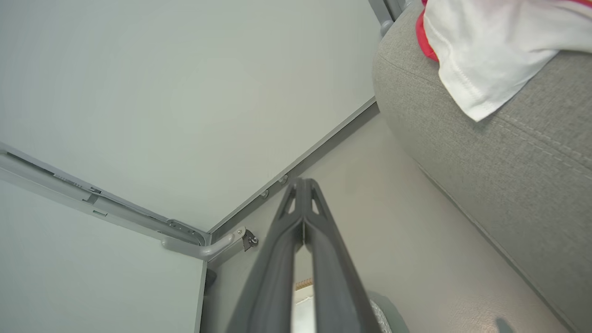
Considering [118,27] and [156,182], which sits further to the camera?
[156,182]

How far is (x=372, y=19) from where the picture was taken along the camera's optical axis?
0.57m

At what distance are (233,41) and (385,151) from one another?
0.50m

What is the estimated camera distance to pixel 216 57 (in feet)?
1.85

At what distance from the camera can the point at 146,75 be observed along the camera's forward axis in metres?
0.56

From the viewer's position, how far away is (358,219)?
59.9cm

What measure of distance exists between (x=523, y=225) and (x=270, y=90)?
586mm

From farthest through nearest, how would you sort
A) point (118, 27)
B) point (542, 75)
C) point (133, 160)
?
point (133, 160)
point (118, 27)
point (542, 75)

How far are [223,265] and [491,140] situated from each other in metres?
0.93

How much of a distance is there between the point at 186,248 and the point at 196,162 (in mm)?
309

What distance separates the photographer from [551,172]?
14.9cm

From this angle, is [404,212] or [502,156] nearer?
[502,156]

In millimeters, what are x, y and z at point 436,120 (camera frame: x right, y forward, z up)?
(155, 248, 49)

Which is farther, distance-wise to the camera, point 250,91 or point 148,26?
point 250,91

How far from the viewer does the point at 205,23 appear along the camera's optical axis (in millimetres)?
516

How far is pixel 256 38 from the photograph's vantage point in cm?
55.4

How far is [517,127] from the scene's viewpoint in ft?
0.55

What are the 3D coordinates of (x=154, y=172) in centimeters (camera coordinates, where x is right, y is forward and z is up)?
(-45.6, 73.0, -2.1)

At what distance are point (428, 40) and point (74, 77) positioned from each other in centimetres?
73.2

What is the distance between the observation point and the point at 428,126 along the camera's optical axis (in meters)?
0.26

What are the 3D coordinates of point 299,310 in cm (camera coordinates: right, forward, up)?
(0.7, 45.2, -29.0)

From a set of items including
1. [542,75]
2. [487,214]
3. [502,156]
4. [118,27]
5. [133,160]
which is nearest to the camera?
[542,75]

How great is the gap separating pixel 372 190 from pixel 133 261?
71.1 cm
